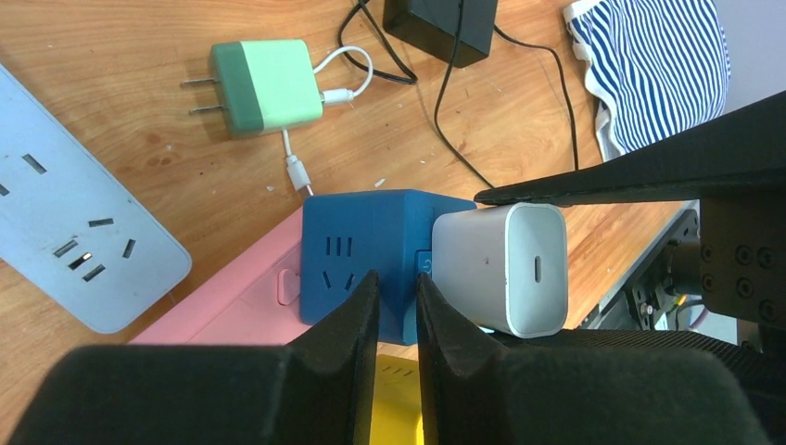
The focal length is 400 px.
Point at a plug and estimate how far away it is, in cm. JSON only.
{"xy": [263, 79], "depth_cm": 18.7}
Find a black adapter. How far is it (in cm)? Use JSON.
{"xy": [421, 20], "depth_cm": 24.1}
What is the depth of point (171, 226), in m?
0.190
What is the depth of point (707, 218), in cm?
13.5
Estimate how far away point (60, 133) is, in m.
0.145
